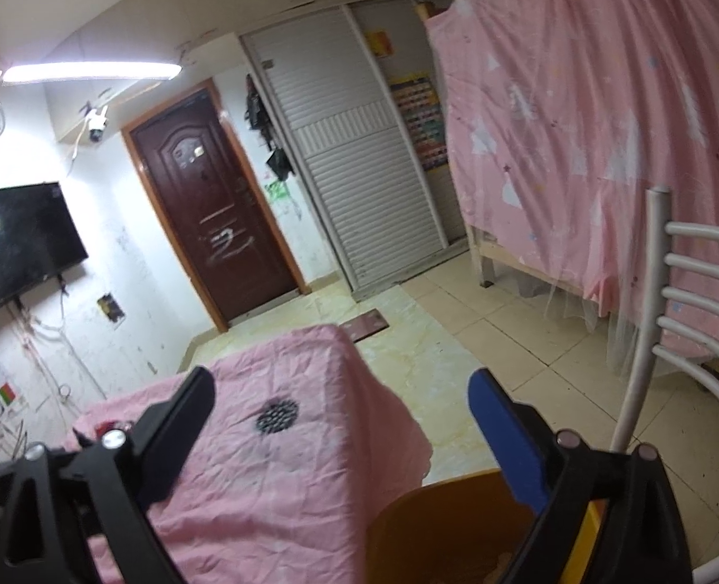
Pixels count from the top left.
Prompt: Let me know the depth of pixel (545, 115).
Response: around 0.938m

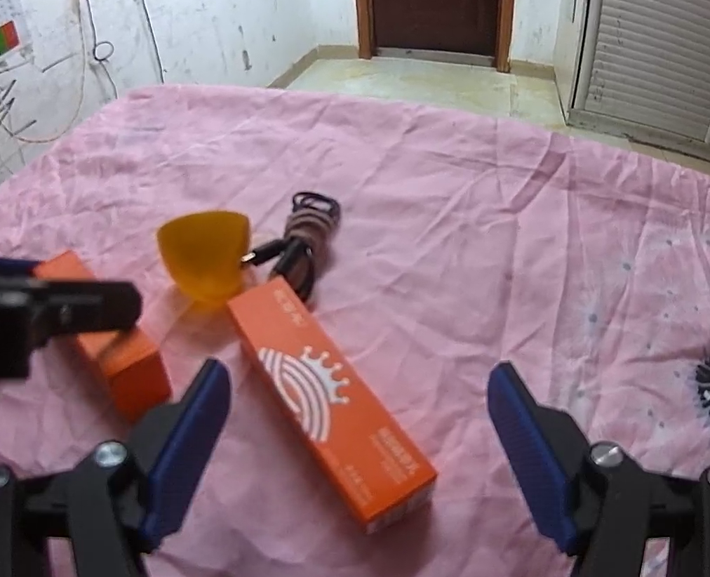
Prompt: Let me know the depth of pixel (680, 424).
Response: around 0.123m

